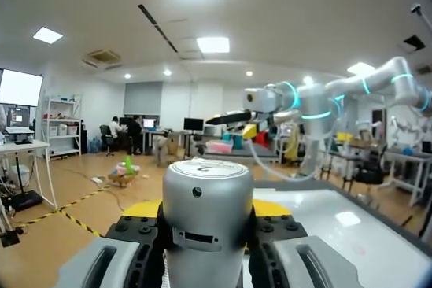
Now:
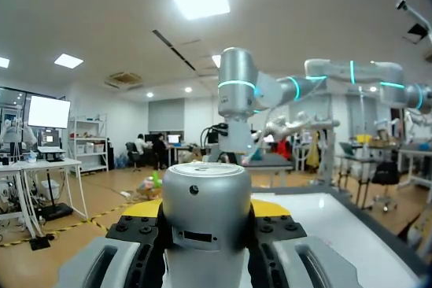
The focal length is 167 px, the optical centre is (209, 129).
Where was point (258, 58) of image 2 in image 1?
[246, 47]
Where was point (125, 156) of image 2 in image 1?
[99, 139]
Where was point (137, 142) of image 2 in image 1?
[111, 125]
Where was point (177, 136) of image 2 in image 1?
[152, 120]
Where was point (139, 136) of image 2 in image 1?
[114, 119]
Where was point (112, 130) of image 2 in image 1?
[87, 111]
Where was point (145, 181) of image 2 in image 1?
[118, 167]
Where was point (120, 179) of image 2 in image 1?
[92, 164]
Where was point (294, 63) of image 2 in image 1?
[281, 54]
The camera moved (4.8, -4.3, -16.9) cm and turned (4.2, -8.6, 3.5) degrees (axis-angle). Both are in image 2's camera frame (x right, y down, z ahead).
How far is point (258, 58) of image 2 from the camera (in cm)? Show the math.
In image 1: (246, 47)
Lens distortion: too large to triangulate
Estimated depth ≈ 317.2 cm
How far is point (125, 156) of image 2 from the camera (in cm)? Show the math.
In image 1: (99, 139)
Lens distortion: too large to triangulate
Estimated depth ≈ 514.9 cm
